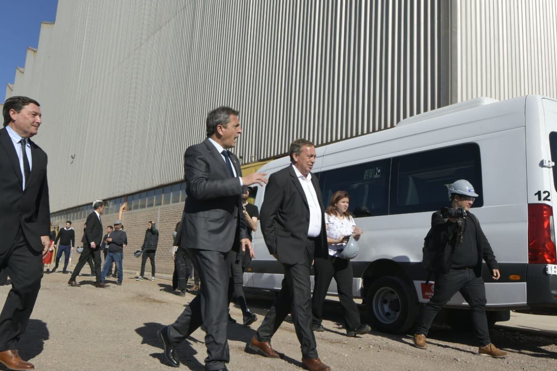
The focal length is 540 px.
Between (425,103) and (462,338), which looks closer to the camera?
(462,338)

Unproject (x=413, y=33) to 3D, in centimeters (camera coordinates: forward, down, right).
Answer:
(1182, -332, 294)

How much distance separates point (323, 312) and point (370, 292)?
90.8 inches

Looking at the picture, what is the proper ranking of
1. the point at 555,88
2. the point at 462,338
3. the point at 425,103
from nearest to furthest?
the point at 462,338, the point at 425,103, the point at 555,88

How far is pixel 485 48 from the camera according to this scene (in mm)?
11576

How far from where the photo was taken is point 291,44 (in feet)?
52.6

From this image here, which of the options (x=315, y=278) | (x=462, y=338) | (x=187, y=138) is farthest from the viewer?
(x=187, y=138)

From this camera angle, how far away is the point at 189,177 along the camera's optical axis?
383 cm

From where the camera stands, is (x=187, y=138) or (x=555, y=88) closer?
(x=555, y=88)

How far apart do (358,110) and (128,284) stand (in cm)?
695

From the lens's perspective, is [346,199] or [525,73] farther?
[525,73]

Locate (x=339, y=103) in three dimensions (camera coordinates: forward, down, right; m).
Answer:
(13.68, -2.07, 1.55)

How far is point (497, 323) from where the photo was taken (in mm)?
8863

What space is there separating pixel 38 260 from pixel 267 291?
31.2ft

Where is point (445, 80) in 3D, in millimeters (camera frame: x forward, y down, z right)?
(10927, -2126, 3367)

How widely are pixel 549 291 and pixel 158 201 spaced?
19.1 m

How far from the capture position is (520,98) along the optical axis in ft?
19.1

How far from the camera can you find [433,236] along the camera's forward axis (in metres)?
5.69

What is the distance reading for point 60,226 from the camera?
1495 inches

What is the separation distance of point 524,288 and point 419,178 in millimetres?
1816

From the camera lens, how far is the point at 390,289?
679 cm

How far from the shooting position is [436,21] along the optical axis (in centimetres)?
1142

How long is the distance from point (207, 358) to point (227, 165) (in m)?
1.37
